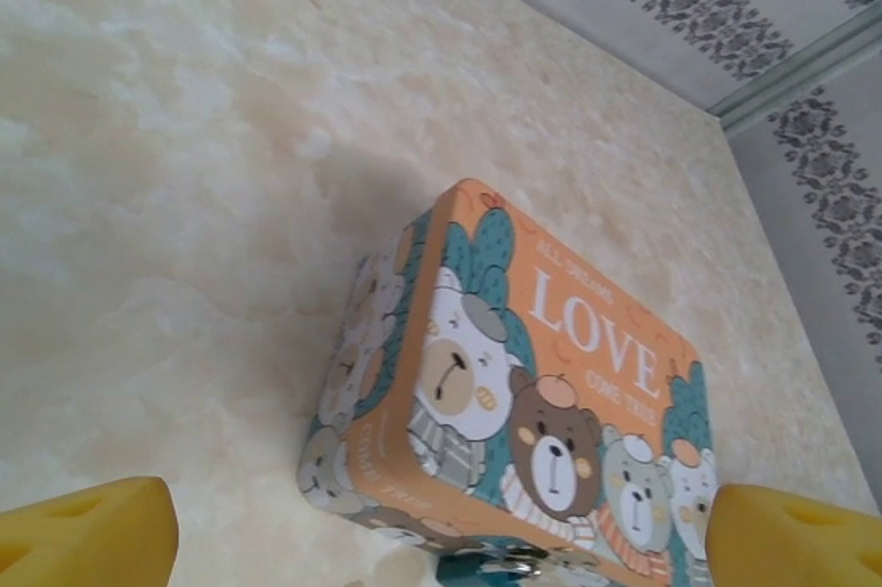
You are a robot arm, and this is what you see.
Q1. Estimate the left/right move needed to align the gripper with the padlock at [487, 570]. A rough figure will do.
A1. 2 centimetres right

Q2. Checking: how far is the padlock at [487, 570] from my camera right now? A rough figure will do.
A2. ~24 centimetres

